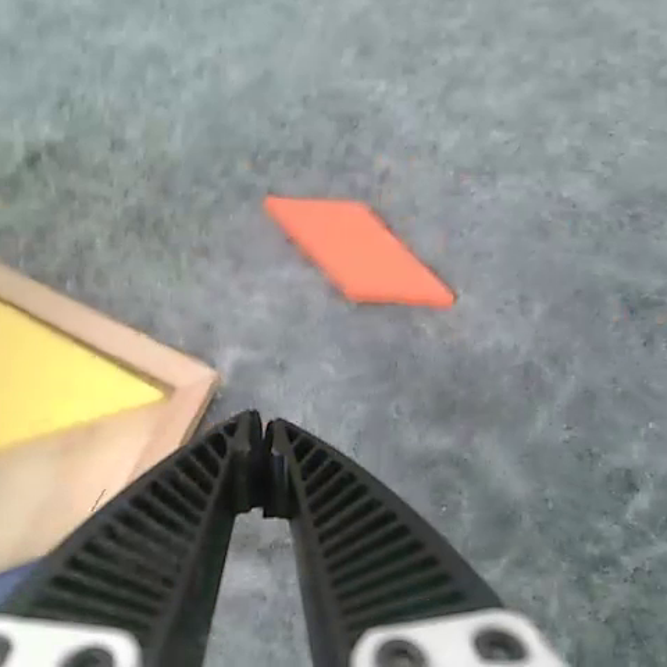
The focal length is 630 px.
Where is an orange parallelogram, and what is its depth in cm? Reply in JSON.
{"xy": [359, 250], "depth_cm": 22.2}
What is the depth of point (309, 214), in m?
0.23
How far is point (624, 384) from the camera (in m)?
0.21
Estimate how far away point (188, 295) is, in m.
0.22
